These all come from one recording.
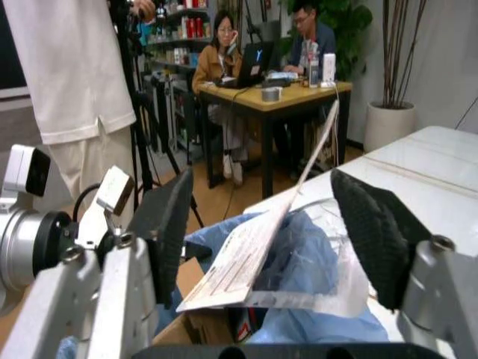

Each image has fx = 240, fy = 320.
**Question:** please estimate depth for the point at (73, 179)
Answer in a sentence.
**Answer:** The picture puts the point at (73, 179) at a depth of 0.80 m.

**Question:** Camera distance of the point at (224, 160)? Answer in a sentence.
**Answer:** Looking through the camera, the point at (224, 160) is about 2.36 m away.

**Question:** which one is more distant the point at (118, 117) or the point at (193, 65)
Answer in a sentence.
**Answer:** Between the point at (193, 65) and the point at (118, 117), the one that lies farther from the camera is the point at (193, 65).

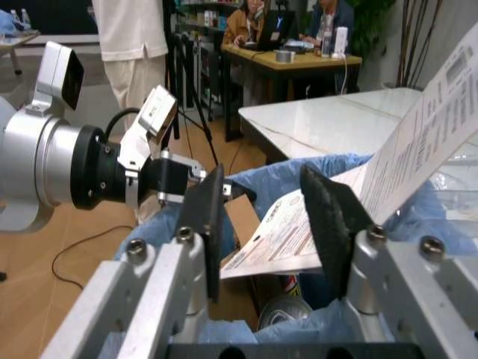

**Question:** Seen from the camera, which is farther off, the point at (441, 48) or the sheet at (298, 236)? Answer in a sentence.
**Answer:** Of the pair the point at (441, 48) and the sheet at (298, 236), the one farther out is the point at (441, 48).

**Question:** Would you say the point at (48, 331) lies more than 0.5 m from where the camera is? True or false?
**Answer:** True.

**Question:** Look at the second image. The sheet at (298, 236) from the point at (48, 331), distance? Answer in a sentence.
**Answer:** The distance from the sheet at (298, 236) to the point at (48, 331) is 1.36 m.

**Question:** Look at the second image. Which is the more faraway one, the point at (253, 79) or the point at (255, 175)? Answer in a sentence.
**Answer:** For the point at (253, 79) versus the point at (255, 175), the deeper object is the point at (253, 79).

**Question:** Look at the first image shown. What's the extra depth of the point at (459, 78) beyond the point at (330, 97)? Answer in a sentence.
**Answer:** The depth offset of the point at (459, 78) relative to the point at (330, 97) is 0.32 m.

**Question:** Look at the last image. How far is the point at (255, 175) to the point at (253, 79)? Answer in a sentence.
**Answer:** The distance of the point at (255, 175) from the point at (253, 79) is about 2.21 m.

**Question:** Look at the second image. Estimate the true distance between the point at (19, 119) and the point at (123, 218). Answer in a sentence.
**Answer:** The 3D distance between the point at (19, 119) and the point at (123, 218) comes to 1.58 m.

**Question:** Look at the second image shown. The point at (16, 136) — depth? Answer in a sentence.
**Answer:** The camera is separated from the point at (16, 136) by 0.26 m.

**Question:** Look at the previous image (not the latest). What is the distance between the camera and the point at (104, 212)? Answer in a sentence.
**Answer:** From the lens, the point at (104, 212) is about 0.33 m away.

